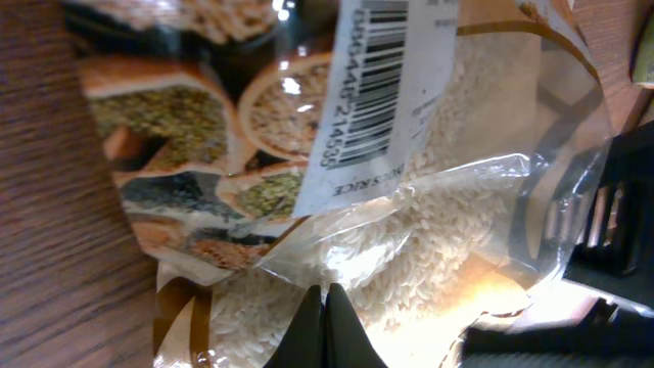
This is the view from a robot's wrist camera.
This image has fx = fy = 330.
Which of these is closer to the viewer: the spot at (43, 36) or the spot at (363, 255)? Reply in plain English. Answer: Weighing the spot at (43, 36) against the spot at (363, 255) for camera distance, the nearer is the spot at (43, 36).
Depth to the spot at (208, 241), please. Give it in cm. Roughly is fine. Reply in plain English. Answer: The distance between the lens and the spot at (208, 241) is 8 centimeters.
Relative to the camera, is the spot at (101, 290) nearer than the spot at (360, 21)? Write 1 for yes and 0 for no. Answer: 0
For this image, determine the depth of the spot at (367, 339). Give it in cm. Roughly is fine. Reply in plain English. Answer: Along the camera's viewing axis, the spot at (367, 339) is 6 centimeters out.
Guess how far the spot at (247, 145) is from the lens. Give it in cm. Roughly is fine. Reply in plain English. Answer: The spot at (247, 145) appears at a camera distance of 6 centimeters.
